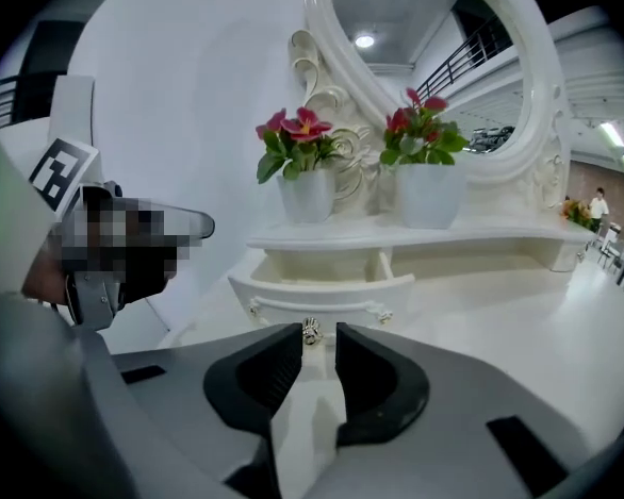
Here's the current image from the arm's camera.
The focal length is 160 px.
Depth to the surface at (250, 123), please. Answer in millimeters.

The surface at (250, 123) sits about 262 mm away.

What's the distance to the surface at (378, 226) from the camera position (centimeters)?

Roughly 17.8 cm from the viewpoint.

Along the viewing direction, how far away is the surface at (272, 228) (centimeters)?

Somewhere near 22.0 cm.

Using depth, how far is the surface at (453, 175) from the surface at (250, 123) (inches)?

I get 13.8 in.

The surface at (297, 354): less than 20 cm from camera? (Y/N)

Y.

